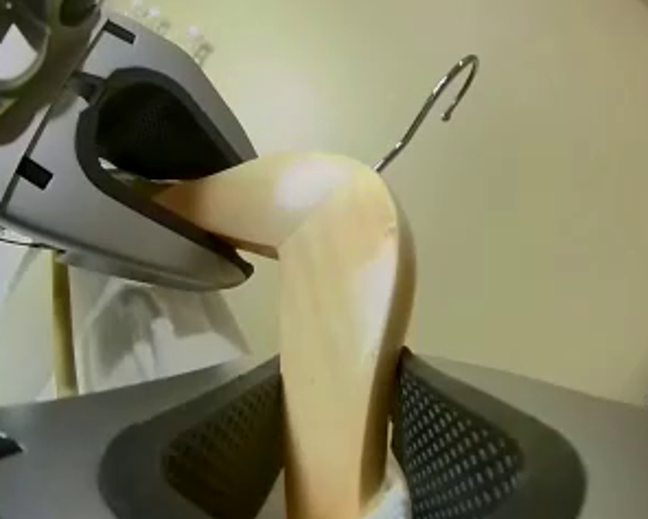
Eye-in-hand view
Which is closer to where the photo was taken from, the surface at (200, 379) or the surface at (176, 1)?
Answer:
The surface at (200, 379) is nearer.
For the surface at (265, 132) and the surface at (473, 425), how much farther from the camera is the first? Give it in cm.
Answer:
by 41.5 cm
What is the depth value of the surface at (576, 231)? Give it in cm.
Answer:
Estimated at 42.3 cm.
